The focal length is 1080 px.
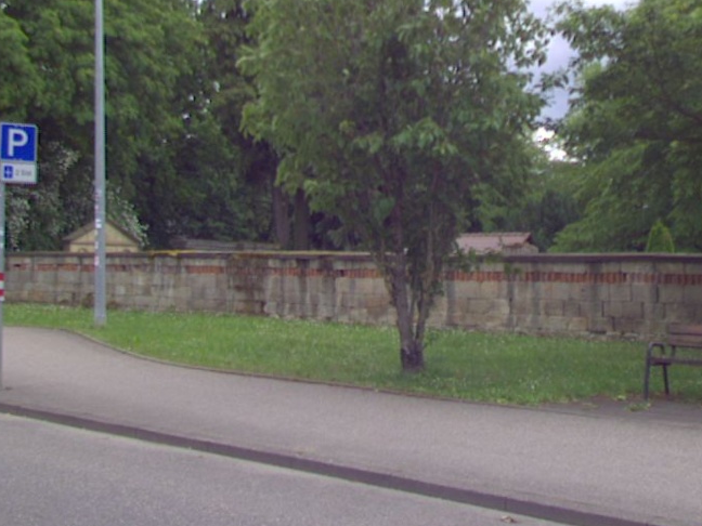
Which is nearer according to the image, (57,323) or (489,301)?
(489,301)

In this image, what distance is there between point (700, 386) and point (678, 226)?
25.2 meters

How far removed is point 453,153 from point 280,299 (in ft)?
34.2

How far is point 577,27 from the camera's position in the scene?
39.1ft

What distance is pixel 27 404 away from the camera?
1145 cm

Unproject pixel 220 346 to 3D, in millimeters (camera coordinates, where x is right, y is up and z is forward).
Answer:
(-2008, -1262, 16844)

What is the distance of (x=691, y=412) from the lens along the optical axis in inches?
413

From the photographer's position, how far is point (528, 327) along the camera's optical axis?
702 inches

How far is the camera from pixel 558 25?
11869 millimetres

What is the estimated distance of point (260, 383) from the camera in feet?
41.4

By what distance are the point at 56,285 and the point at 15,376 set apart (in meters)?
12.3

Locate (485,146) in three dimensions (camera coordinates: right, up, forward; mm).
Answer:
(1609, 1351, 12744)

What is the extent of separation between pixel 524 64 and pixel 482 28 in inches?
56.8

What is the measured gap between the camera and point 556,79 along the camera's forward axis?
13107 mm

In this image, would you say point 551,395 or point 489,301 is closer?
point 551,395

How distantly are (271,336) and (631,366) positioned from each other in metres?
6.66

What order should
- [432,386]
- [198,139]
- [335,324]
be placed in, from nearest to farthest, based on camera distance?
[432,386] → [335,324] → [198,139]

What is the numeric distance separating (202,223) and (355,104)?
50272 millimetres

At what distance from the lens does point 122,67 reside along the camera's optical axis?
29872 mm

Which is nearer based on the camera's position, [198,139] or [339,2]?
[339,2]

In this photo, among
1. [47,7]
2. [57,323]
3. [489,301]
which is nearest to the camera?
[489,301]

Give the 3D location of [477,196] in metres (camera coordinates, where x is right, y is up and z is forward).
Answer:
(1.56, 0.81, 13.27)

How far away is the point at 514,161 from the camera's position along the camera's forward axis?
12293 millimetres
